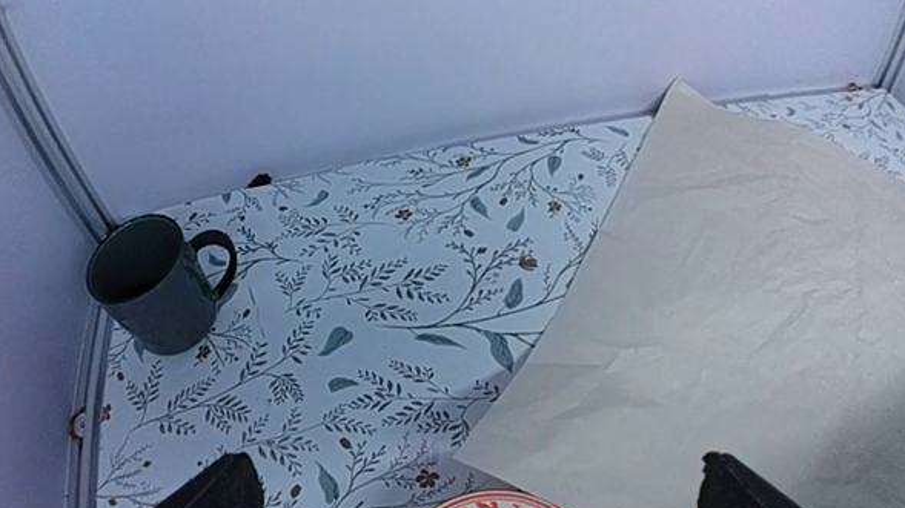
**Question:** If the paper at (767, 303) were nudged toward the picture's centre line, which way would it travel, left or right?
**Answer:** Left.

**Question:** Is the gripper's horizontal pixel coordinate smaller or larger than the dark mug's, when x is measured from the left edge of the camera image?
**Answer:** Larger.

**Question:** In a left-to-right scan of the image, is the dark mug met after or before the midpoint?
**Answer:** Before.

